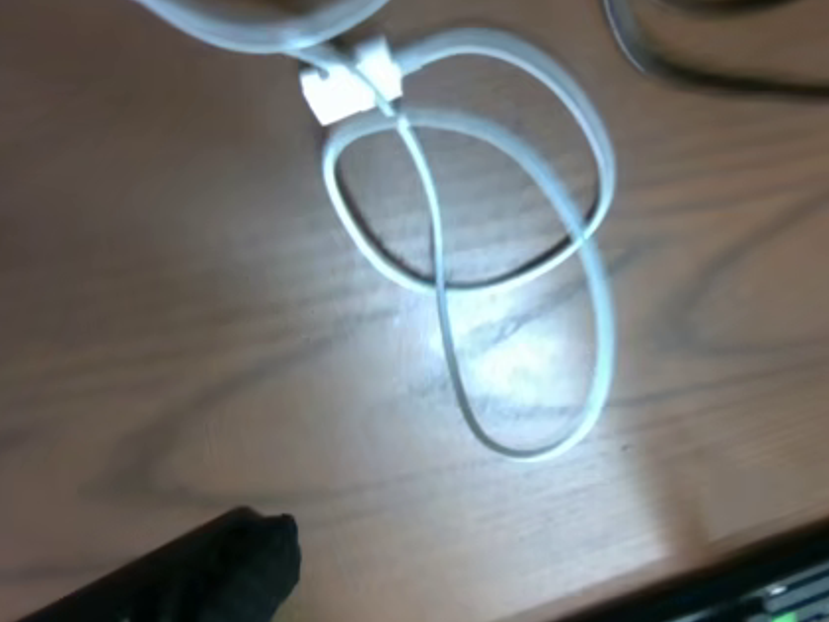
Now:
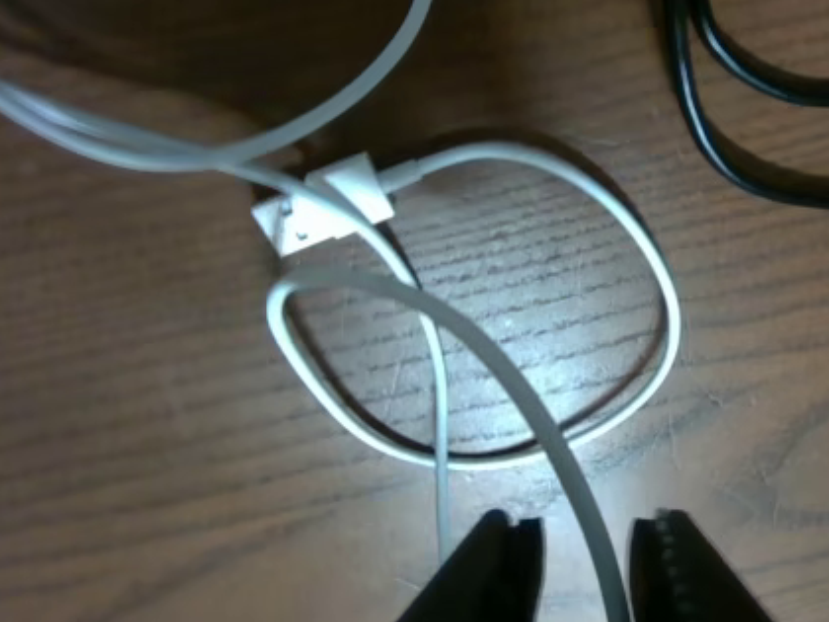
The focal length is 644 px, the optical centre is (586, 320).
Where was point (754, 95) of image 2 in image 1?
[663, 7]
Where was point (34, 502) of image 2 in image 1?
[135, 316]
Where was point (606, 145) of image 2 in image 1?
[553, 40]
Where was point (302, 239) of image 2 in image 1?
[338, 114]
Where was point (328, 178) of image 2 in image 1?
[352, 65]
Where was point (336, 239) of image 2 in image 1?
[363, 112]
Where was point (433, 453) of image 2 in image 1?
[434, 283]
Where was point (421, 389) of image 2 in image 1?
[423, 233]
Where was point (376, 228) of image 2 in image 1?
[390, 104]
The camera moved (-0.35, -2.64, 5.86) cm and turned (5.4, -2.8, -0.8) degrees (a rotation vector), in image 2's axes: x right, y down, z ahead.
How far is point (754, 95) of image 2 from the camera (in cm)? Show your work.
Match in image 1: (663, 7)
Lens distortion: small
Without the rotation = (663, 7) rotated by (-5.4, 2.8, 0.8) degrees = (695, 78)
Parallax in x = 695 − 754 = -59 px
Pixels from centre = 695 − 586 = 109 px
Depth = (focal length × move right − pixels from centre × move ahead) / parallax = (644 × (-0.35) − 109 × 5.86) / (-59) = (-225.4 − 638.74) / (-59) = -864.14 / (-59) = 14.6 cm
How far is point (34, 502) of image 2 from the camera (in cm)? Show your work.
Match in image 1: (135, 316)
Lens distortion: too large to triangulate
Estimated depth ≈ 14.8 cm
